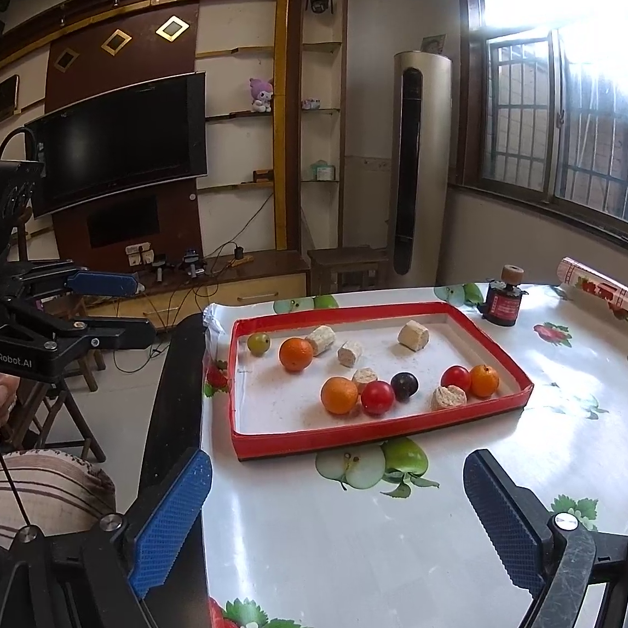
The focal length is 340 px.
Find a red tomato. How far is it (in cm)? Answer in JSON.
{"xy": [378, 397], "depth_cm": 30.1}
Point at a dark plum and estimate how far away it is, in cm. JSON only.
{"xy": [405, 386], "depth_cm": 32.2}
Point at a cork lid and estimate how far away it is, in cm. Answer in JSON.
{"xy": [512, 275], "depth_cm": 43.9}
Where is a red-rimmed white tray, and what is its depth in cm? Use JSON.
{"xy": [382, 433], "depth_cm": 27.4}
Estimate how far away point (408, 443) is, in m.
0.286
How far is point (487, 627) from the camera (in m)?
0.146
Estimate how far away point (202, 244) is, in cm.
202.6
